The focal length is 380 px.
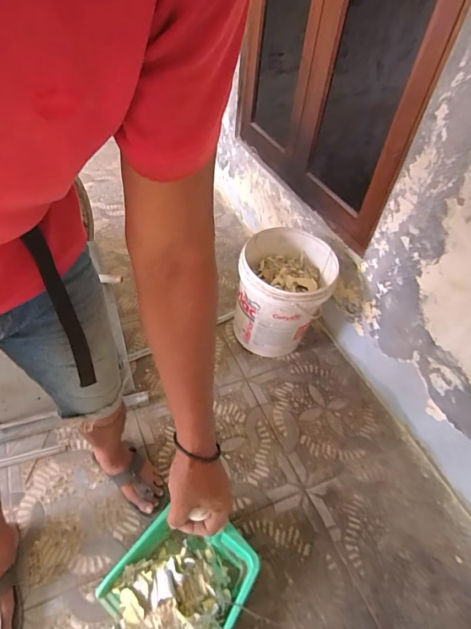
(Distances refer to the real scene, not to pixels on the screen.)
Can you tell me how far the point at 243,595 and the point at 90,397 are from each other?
2.050 feet

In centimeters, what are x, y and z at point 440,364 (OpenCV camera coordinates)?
(53.5, 13.4, 107.3)

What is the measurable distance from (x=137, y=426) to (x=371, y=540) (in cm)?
72.7

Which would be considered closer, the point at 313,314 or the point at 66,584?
the point at 66,584

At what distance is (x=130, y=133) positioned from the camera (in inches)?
10.45

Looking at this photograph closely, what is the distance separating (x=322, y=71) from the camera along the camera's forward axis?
1.216 metres

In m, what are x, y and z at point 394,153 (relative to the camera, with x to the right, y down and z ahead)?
(0.409, -0.421, 1.056)

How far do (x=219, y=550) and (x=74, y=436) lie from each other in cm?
53.1

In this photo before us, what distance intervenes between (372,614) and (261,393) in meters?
0.631

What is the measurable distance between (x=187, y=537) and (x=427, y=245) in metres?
0.967

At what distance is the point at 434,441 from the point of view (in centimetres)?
115.2

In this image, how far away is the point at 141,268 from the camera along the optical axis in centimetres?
38.7

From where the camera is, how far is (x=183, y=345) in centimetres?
41.4

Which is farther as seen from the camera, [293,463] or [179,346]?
[293,463]

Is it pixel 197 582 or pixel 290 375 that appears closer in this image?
pixel 197 582

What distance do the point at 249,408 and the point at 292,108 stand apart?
1072 mm

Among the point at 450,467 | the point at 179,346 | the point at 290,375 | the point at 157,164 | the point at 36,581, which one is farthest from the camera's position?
the point at 290,375

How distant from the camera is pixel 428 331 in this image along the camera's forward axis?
1082 mm

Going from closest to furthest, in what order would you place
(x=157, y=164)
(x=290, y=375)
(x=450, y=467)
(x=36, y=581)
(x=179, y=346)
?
(x=157, y=164) < (x=179, y=346) < (x=36, y=581) < (x=450, y=467) < (x=290, y=375)

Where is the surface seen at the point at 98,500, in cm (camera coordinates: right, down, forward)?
(-38.6, 51.9, 103.5)

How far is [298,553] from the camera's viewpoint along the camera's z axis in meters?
1.011

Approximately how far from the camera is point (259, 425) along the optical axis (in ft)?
4.068

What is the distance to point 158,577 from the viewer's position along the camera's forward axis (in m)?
0.904
